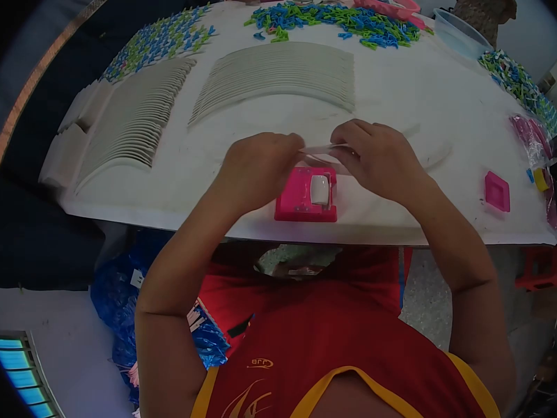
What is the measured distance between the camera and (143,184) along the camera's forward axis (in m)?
0.46

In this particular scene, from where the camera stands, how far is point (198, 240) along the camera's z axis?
0.831 feet

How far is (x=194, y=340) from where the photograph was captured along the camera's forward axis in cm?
88.2

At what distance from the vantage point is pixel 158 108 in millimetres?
492

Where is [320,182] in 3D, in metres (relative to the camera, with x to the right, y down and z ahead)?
(0.075, -0.047, 0.378)

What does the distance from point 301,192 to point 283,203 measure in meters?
0.04

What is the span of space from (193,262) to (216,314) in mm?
320

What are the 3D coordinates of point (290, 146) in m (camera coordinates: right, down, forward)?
(0.015, -0.077, 0.258)

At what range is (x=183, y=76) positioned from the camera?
1.715 feet

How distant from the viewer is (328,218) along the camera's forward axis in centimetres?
37.3

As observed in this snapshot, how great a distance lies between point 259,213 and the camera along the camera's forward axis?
39.3 cm

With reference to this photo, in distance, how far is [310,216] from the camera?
0.37 m

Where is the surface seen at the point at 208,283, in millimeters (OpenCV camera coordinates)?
(-190, 199, 532)

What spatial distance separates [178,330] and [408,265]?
1.819 feet

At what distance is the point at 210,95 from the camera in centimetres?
48.1
